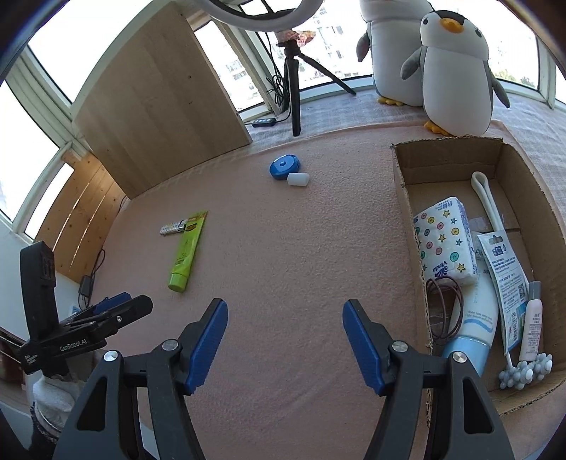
> Depth reading at pixel column 213, row 75? [millimeters]
323 millimetres
> Please compare pixel column 364, row 418 and pixel column 230, row 409 and say which is nearer to the camera.
Pixel column 364, row 418
> In this picture, how far from the camera is pixel column 418, row 222? [millimeters]
178 millimetres
> What's the distance from my viewpoint to pixel column 305, row 127? [millimeters]
395 millimetres
> What's the distance to pixel column 249, row 254 from the camera position? [millimeters]
289 millimetres
> Range to pixel column 310, row 115? [millimeters]
418 millimetres
> how far between pixel column 310, row 115 and pixel column 418, row 222
[millimeters]
364 millimetres
